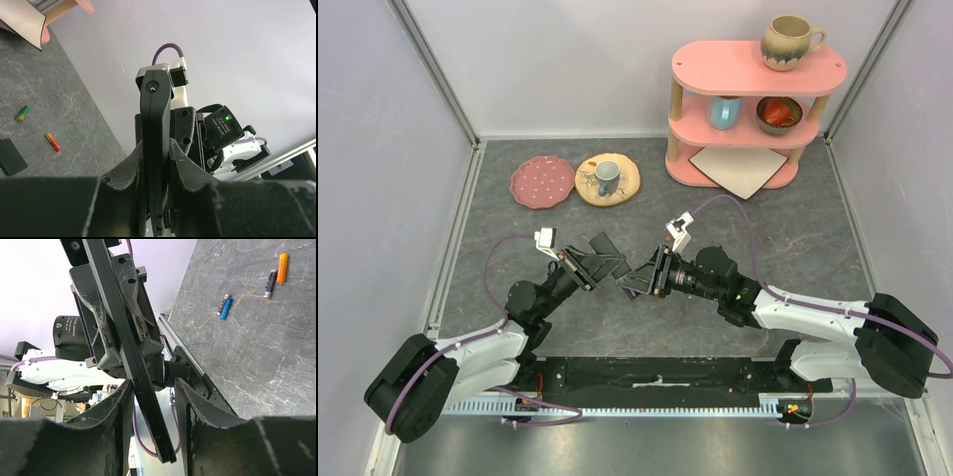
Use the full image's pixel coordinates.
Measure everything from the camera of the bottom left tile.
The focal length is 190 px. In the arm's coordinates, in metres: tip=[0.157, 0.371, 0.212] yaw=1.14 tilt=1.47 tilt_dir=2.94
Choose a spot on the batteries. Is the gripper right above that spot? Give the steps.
Batteries: pixel (224, 306)
Where the gripper would land: (312, 401)
Offset right in the picture: about -0.087 m
Offset up in the picture: about 0.204 m
Picture right, in the arm's axes = (cos(yaw), sin(yaw)) = (cos(1.14), sin(1.14)) = (0.418, 0.909)
Picture up, in the arm's axes = (-sin(yaw), cos(yaw)) = (-0.909, 0.418)
Move = offset right * picture right + offset up * picture up = -0.087 * (0.418, 0.909) + 0.204 * (-0.909, 0.418) = (-0.222, 0.006) m
Target = tip + move = (0.157, 0.371) + (-0.222, 0.006) = (-0.065, 0.377) m
Distance to move = sqrt((-0.222)^2 + 0.006^2) = 0.222 m
Lined up (within 0.02 m)? 0.222 >= 0.02, so no
